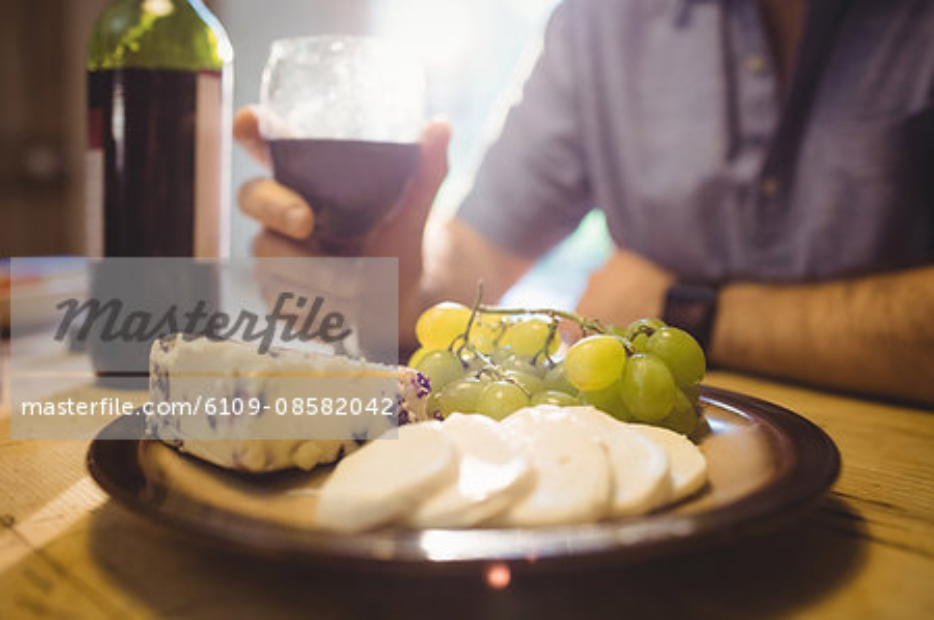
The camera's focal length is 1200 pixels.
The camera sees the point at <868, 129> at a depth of 85.6 cm.
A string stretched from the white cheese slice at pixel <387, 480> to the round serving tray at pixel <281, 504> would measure 4.9 cm.
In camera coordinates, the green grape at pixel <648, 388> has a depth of 50.2 cm.
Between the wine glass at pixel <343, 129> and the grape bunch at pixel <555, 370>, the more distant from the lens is the wine glass.
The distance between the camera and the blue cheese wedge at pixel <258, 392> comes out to 46.3 cm.
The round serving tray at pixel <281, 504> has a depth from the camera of 42.9 cm.
